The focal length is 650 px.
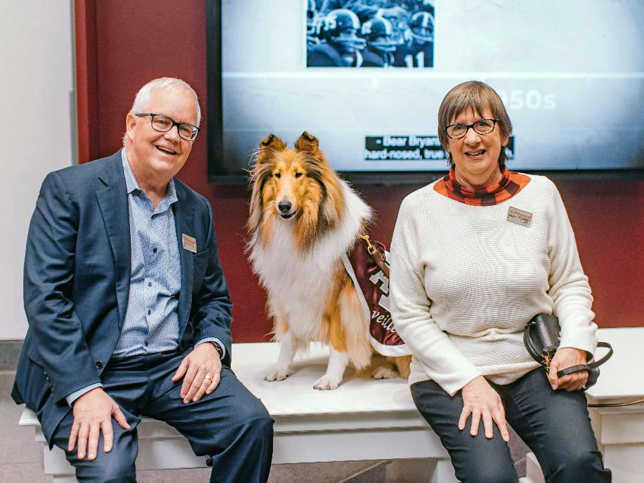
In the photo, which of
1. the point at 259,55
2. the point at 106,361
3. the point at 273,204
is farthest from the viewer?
the point at 259,55

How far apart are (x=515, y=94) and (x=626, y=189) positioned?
72 cm

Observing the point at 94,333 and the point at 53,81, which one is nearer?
the point at 94,333

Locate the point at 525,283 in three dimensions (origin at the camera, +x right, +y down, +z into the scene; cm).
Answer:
(53, 11, 169)

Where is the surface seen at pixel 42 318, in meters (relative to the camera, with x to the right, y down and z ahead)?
(-0.68, 0.19, 1.60)

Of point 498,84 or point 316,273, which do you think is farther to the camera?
point 498,84

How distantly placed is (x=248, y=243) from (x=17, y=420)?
4.15 feet

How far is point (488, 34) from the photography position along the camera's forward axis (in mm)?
2663

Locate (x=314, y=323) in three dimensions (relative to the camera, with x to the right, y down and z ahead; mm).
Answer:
(-25, 264, 2123)

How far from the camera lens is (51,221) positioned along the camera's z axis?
64.8 inches

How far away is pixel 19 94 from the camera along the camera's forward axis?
2.77m

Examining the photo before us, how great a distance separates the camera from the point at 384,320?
7.00 feet

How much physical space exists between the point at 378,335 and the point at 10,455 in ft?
4.86

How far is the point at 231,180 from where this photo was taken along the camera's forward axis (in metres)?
2.65

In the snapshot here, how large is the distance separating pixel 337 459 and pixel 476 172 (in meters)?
0.92

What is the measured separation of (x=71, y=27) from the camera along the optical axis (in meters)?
2.72

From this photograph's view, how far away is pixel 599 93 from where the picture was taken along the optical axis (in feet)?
9.10

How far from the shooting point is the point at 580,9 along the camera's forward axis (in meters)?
2.72

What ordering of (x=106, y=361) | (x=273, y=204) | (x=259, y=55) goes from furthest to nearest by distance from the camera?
(x=259, y=55)
(x=273, y=204)
(x=106, y=361)

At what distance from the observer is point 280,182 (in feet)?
6.69

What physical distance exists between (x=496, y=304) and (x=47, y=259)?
115 centimetres

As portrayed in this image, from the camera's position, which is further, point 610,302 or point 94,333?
point 610,302

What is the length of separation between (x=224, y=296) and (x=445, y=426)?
29.8 inches
